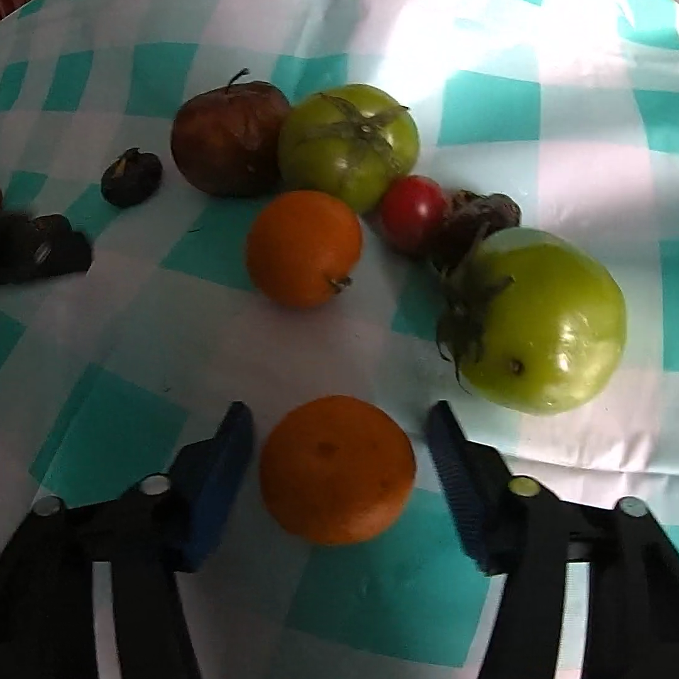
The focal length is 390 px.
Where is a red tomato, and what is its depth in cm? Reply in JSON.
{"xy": [411, 211], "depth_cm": 14.8}
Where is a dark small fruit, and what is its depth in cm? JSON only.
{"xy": [483, 213], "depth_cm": 13.1}
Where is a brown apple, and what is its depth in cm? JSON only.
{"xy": [227, 138], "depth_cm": 15.6}
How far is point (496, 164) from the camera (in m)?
0.161
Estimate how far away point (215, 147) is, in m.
0.157
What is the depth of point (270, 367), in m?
0.135
